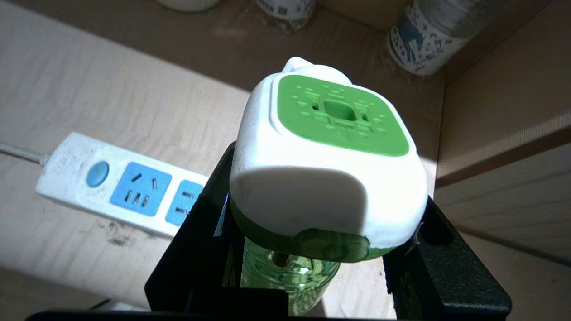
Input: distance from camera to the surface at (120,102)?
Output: 28.9 cm
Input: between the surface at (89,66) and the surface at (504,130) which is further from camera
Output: the surface at (89,66)
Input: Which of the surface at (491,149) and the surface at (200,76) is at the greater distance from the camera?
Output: the surface at (200,76)
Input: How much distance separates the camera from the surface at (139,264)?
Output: 23.3 cm
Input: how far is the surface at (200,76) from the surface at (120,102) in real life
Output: 8.2 cm
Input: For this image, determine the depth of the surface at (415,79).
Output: 32.6 cm
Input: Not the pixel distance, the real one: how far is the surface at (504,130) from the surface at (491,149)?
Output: 1.7 cm
